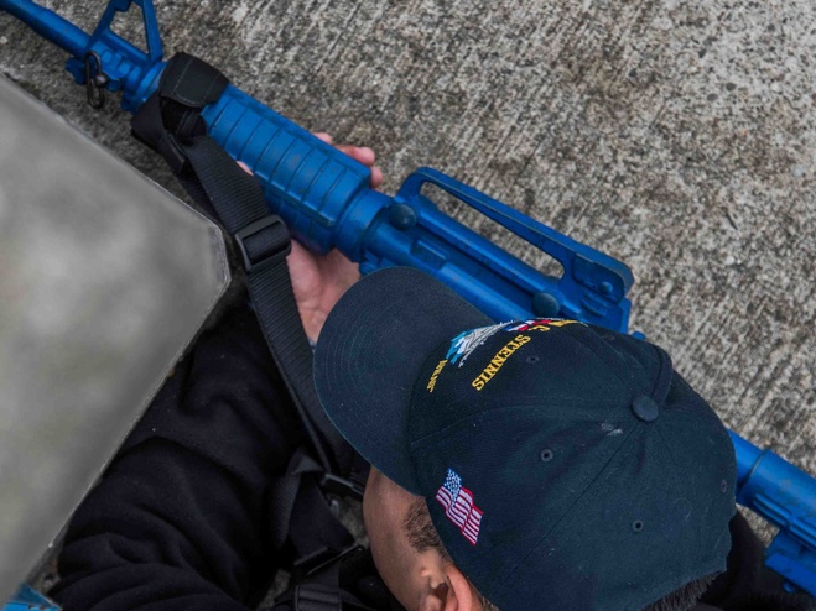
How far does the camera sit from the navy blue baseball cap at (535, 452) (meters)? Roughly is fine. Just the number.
0.88
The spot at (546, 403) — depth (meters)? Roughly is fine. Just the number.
0.89
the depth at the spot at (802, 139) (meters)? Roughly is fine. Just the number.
1.21
